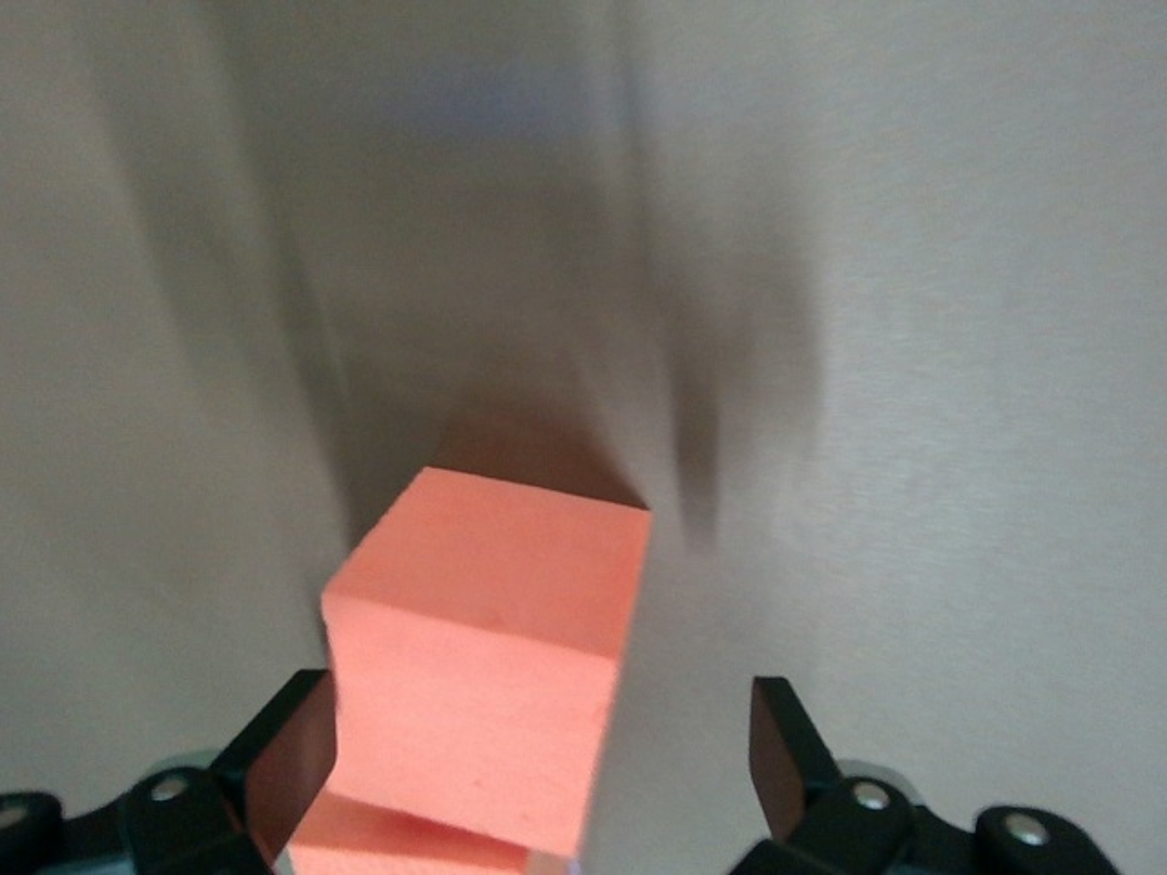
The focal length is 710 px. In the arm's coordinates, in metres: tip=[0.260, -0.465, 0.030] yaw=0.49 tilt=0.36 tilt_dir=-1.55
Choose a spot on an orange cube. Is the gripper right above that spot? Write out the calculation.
Orange cube: pixel (484, 666)
Spot straight below the gripper: (544, 712)
Error right in the image ≈ -0.006 m
Error up in the image ≈ 0.028 m
Image right, in the arm's axes = (cos(yaw), sin(yaw)) = (cos(0.49), sin(0.49)) = (0.882, 0.471)
Image up, in the arm's axes = (-sin(yaw), cos(yaw)) = (-0.471, 0.882)
Move = error right * image right + error up * image up = -0.006 * (0.882, 0.471) + 0.028 * (-0.471, 0.882) = (-0.018, 0.022) m
Target = tip + move = (0.260, -0.465) + (-0.018, 0.022) = (0.242, -0.443) m
Length of the move = sqrt((-0.018)^2 + 0.022^2) = 0.028 m
Lined up (within 0.02 m)? 0.028 >= 0.02, so no
